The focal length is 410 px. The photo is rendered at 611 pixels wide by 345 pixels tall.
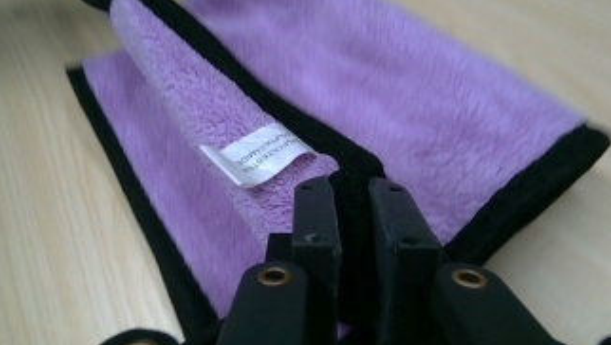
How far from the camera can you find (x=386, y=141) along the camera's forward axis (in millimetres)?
139

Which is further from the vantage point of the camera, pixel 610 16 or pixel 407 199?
pixel 610 16

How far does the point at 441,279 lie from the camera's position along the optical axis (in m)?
0.067

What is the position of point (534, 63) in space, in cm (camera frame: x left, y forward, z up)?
(-10.2, 18.4, 4.9)

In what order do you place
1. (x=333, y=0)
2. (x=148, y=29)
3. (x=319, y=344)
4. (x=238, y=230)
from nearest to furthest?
1. (x=319, y=344)
2. (x=238, y=230)
3. (x=148, y=29)
4. (x=333, y=0)

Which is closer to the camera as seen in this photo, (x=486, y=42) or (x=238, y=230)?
(x=238, y=230)

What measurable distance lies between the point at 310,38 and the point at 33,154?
14.9 centimetres

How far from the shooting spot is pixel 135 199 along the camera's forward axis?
170 mm

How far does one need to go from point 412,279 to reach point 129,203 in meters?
0.135

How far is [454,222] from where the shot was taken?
0.111 meters

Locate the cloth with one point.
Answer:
(399, 95)

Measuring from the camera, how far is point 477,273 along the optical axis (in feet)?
0.224

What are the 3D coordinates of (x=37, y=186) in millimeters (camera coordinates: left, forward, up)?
(126, 193, -7)

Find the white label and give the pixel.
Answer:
[257,158]

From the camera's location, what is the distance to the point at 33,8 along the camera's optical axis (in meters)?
0.302

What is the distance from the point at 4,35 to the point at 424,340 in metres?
0.337

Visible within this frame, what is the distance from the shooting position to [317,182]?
9.7 cm

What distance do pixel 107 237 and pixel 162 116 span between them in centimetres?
5.7

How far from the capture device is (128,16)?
171 mm
